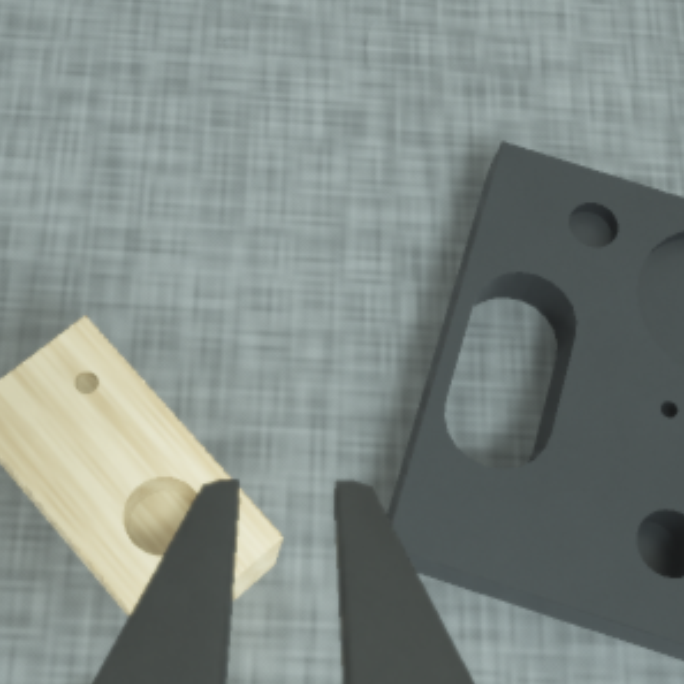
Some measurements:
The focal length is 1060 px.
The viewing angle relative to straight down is 23°.
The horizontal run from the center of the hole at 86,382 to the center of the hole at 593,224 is 6 inches.
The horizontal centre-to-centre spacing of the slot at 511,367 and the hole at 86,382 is 4 inches.
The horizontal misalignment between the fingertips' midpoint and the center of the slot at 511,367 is 4 inches.
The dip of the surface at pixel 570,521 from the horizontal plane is 0°.
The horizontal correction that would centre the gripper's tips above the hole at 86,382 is 3 inches.
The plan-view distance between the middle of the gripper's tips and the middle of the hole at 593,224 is 6 inches.
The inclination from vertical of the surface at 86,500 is 90°.
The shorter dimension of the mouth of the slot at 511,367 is 1 inch.
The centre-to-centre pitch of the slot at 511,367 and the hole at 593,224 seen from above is 2 inches.
